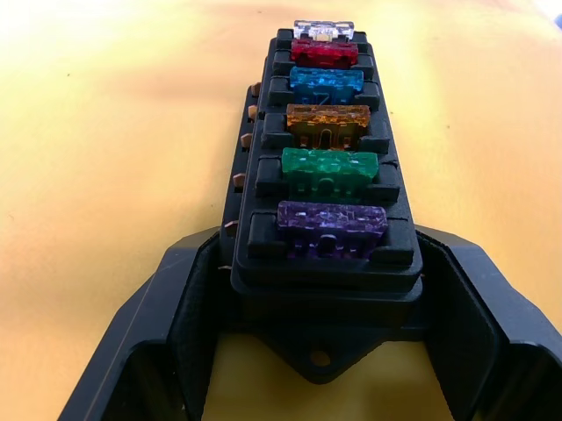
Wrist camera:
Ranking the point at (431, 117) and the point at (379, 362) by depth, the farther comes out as the point at (431, 117).
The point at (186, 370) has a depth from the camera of 6 cm.
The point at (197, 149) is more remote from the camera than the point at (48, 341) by 4 cm.
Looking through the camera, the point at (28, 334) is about 8 cm away.
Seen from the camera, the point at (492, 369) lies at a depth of 6 cm.
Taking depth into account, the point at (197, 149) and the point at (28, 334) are 7 cm apart.
